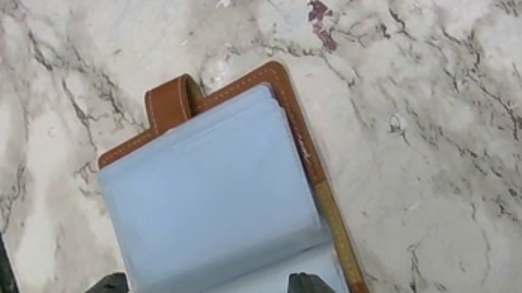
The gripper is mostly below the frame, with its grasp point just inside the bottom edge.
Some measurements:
| approach-axis distance from the fingertips to the card holder located at (176, 101) (cm) | 12.8 |
| L/R of the card holder located at (176, 101) w.r.t. gripper | left |
